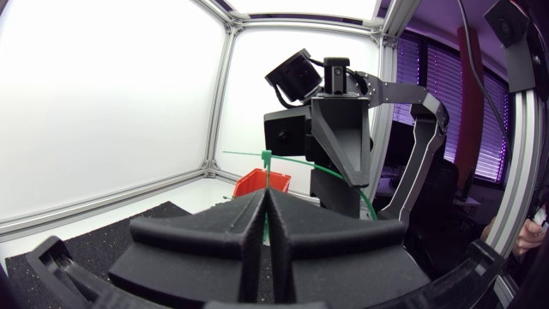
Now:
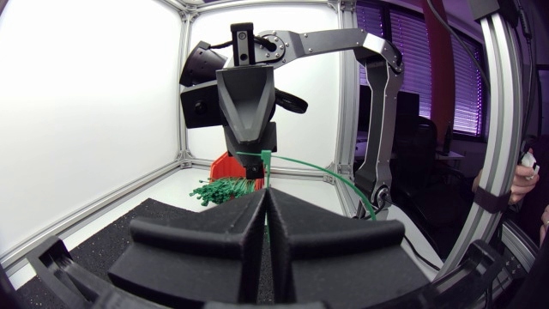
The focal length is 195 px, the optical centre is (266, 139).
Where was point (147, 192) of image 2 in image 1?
[165, 195]
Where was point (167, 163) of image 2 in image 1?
[191, 170]
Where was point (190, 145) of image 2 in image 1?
[217, 156]
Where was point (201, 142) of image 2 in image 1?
[229, 155]
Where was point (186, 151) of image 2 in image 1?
[212, 161]
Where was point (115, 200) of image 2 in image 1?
[134, 196]
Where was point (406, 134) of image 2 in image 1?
[428, 175]
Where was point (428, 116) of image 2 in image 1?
[452, 158]
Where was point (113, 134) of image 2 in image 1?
[144, 132]
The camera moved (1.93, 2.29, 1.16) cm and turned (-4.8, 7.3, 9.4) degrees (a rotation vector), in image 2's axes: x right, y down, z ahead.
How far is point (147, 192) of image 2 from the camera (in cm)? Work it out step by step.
Same point in image 1: (165, 195)
Lens distortion: too large to triangulate
Estimated depth: about 58.0 cm
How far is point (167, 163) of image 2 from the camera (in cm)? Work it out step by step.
Same point in image 1: (191, 170)
Lens distortion: too large to triangulate
Estimated depth: about 80.6 cm
